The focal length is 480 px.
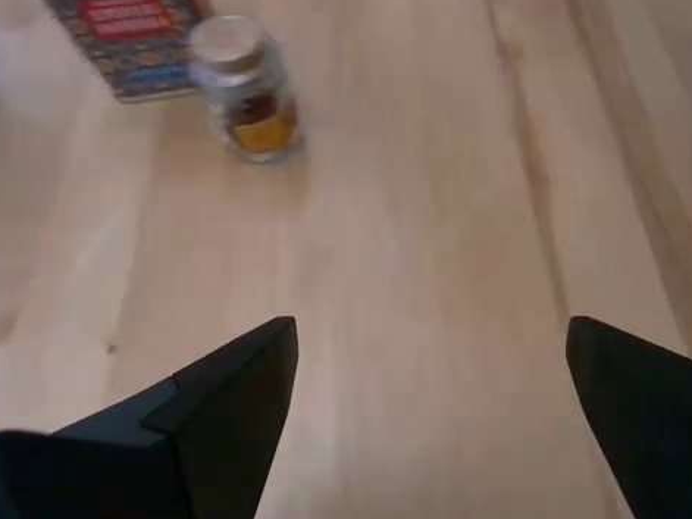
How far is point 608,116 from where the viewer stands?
233 mm

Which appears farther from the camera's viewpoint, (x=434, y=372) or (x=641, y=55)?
(x=641, y=55)

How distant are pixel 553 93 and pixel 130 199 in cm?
22.3

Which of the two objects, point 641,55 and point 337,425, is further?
point 641,55

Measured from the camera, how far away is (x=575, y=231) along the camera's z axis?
0.677 ft

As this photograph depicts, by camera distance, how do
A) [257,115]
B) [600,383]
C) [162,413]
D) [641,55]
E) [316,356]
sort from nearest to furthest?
1. [162,413]
2. [600,383]
3. [316,356]
4. [257,115]
5. [641,55]

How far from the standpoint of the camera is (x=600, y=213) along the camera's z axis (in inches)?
8.22

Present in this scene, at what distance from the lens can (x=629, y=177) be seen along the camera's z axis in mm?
215

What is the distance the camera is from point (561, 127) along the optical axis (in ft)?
0.765

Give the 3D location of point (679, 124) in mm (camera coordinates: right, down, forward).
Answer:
(169, -69, 226)

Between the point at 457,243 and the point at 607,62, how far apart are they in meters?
0.143

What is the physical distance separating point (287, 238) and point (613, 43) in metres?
0.213

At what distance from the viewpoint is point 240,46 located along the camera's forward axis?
0.197m

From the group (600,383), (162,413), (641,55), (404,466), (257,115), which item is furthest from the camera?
(641,55)

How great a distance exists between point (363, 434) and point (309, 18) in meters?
0.242

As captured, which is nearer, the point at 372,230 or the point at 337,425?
the point at 337,425

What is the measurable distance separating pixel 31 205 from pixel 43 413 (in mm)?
107

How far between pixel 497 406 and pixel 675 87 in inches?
7.77

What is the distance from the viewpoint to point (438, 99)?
9.86 inches

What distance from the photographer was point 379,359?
191 mm

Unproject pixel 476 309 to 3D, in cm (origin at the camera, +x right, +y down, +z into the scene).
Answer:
(5.5, 2.1, 19.6)

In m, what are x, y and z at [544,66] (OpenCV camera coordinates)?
(0.109, -0.106, 0.253)

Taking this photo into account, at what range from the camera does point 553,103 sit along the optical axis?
0.241 m
